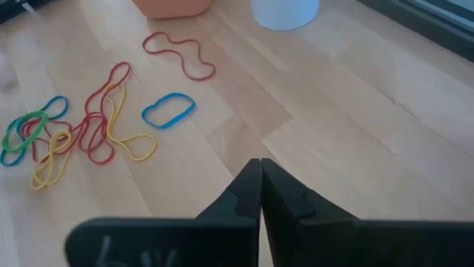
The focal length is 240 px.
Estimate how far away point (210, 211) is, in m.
0.061
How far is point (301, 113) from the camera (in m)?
0.275
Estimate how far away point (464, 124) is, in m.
0.238
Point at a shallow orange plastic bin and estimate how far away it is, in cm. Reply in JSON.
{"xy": [165, 10], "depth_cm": 37.3}
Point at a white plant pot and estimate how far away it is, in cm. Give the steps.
Location: (280, 15)
Edge pixels: (253, 15), (315, 15)
Size in pixels = 315 - 253 = 62 px
Physical size ≈ 8.5 cm
Distance = focal length * physical size / size in pixels = 240 * 8.5 / 62 = 32.9 cm
